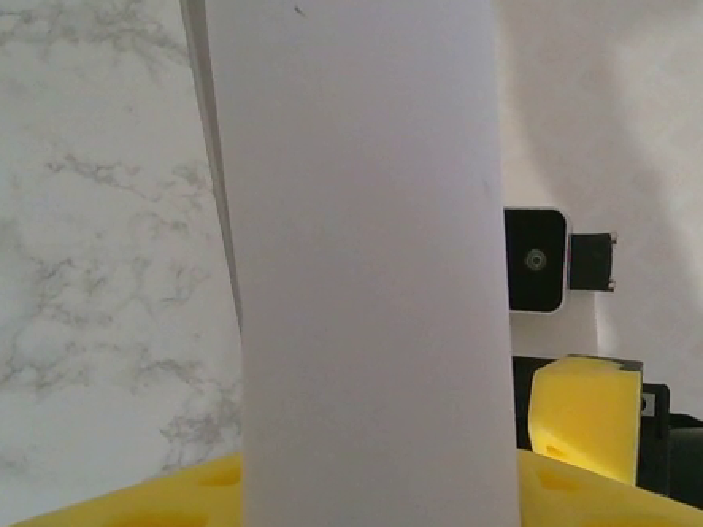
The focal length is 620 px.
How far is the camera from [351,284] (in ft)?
0.189

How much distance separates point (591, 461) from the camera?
0.155 m

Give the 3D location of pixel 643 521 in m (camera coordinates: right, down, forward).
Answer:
(0.033, 0.029, 0.067)

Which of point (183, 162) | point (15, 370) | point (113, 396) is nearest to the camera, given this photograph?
point (15, 370)

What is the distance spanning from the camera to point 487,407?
0.196 ft

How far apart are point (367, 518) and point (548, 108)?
0.578 metres

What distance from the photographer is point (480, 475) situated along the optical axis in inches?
2.32

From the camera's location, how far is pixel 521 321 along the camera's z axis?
246 mm

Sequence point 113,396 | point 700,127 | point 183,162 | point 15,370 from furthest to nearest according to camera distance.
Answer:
1. point 183,162
2. point 700,127
3. point 113,396
4. point 15,370

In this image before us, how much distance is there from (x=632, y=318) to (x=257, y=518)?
1.949 ft

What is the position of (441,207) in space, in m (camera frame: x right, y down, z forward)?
(0.009, -0.005, 0.059)

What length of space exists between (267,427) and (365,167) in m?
0.026

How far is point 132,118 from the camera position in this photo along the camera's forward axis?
54.4 cm

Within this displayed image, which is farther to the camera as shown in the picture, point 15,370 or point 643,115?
point 643,115

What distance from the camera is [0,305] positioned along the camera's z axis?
1.333ft

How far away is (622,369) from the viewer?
0.552ft

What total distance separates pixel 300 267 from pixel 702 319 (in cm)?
60.5

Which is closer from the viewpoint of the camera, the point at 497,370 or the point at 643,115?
the point at 497,370

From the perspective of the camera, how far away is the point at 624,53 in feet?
1.795

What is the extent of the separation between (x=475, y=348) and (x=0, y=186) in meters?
0.436

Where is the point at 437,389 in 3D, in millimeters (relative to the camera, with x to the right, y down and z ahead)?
(8, 12, 58)

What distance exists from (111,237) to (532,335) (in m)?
0.372

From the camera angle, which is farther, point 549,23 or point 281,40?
point 549,23
